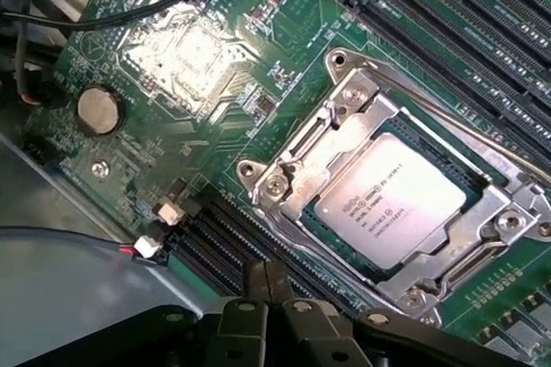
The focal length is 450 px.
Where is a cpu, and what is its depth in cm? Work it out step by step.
Position in the image: (394, 199)
Endpoints: (350, 246), (428, 161)
Span in pixels = √((428 − 350)² + (246 − 161)²) = 115 px
Actual span ≈ 4.3 cm
Distance = focal length × actual span / span in pixels = 450 × 4.3 / 115 = 16.8 cm
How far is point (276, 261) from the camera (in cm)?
14.9
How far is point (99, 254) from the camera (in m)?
0.191
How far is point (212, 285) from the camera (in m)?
0.198
